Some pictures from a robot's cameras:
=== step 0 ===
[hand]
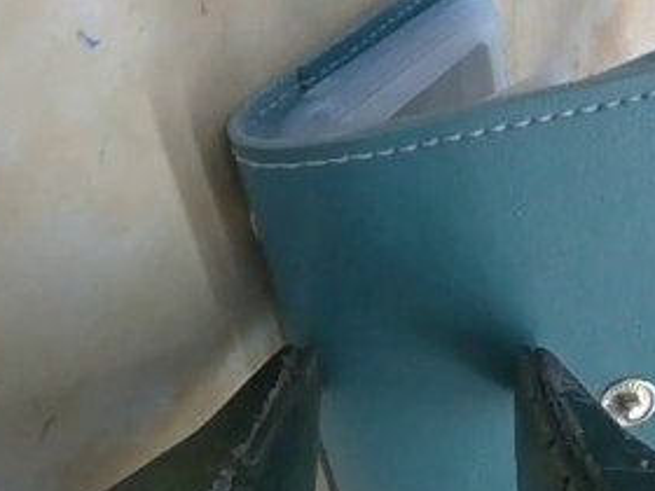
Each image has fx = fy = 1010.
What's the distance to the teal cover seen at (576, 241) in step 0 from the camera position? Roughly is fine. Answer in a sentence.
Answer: The z-distance from the camera to the teal cover seen at (576, 241) in step 0 is 14 cm.
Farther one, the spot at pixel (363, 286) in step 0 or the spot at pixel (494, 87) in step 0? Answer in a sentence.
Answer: Seen from the camera, of the spot at pixel (363, 286) in step 0 and the spot at pixel (494, 87) in step 0 the further one is the spot at pixel (494, 87) in step 0.
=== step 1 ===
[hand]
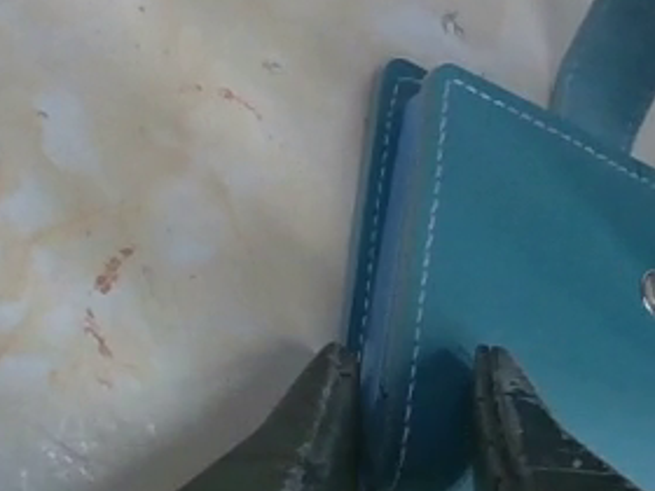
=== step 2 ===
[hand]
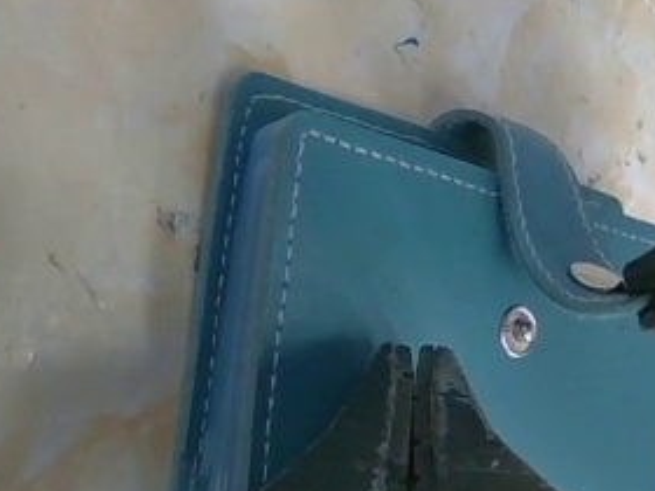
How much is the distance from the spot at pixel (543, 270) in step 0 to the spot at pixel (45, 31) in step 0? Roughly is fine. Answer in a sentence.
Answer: The direct distance between the spot at pixel (543, 270) in step 0 and the spot at pixel (45, 31) in step 0 works out to 7 cm.
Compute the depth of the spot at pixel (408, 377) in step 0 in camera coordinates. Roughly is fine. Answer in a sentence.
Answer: The spot at pixel (408, 377) in step 0 is at a depth of 15 cm.
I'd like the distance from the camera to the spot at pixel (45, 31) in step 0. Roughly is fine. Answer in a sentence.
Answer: The spot at pixel (45, 31) in step 0 has a depth from the camera of 12 cm.
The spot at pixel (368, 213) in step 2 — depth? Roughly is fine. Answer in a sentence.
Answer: The camera depth at the spot at pixel (368, 213) in step 2 is 15 cm.
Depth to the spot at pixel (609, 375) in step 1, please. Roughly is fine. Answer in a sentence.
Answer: The spot at pixel (609, 375) in step 1 sits 17 cm from the camera.
